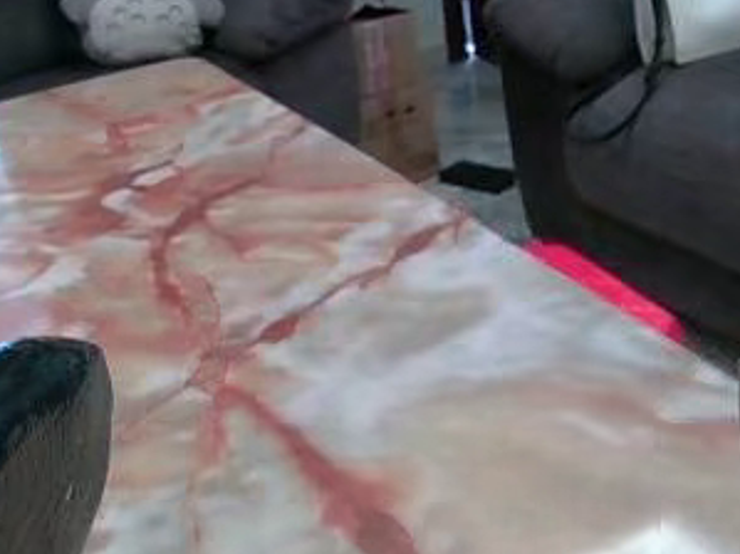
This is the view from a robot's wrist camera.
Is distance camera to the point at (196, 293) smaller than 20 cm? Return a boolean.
False

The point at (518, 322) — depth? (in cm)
39.7 cm.

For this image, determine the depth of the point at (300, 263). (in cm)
47.4 cm.

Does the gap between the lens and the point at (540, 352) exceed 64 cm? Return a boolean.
False

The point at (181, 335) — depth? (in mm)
Its depth is about 425 mm.

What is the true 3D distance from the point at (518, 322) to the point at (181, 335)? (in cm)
I get 14.1 cm.

